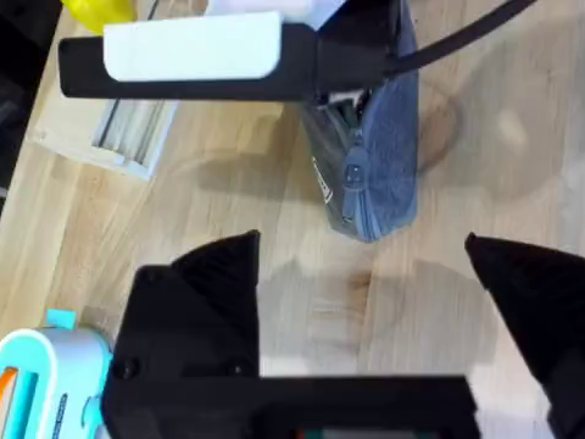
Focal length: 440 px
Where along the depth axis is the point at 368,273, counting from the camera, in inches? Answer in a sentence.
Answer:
The point at 368,273 appears at a camera distance of 15.6 inches.
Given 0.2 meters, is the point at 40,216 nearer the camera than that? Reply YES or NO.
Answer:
NO
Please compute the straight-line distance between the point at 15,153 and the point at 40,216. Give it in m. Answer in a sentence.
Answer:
The vector from the point at 15,153 to the point at 40,216 has a length of 1.135 meters.
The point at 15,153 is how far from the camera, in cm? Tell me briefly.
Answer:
The point at 15,153 sits 139.0 centimeters from the camera.
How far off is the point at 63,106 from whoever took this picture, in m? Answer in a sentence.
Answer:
From the lens, the point at 63,106 is about 0.426 meters away.
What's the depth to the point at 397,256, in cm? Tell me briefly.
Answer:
The depth of the point at 397,256 is 39.6 centimeters.
